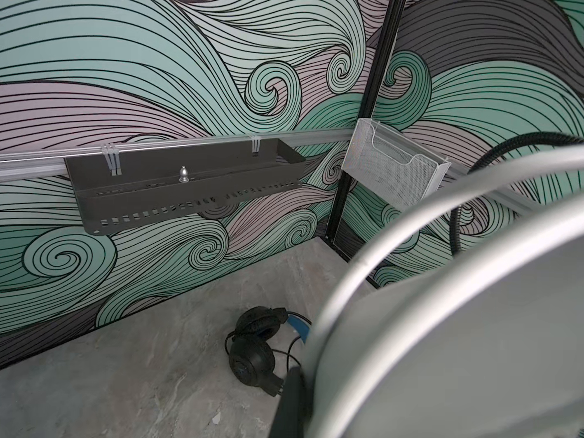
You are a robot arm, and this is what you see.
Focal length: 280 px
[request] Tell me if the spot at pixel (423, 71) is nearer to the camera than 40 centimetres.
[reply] No
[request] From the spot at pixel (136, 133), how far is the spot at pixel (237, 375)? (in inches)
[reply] Approx. 19.1 inches
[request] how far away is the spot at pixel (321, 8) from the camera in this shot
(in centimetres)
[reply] Approx. 60.9 centimetres
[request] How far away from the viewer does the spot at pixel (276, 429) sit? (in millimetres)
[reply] Approx. 64 millimetres
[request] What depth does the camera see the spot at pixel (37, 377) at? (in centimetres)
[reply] Approx. 56.5 centimetres
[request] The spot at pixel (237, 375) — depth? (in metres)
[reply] Approx. 0.586 metres
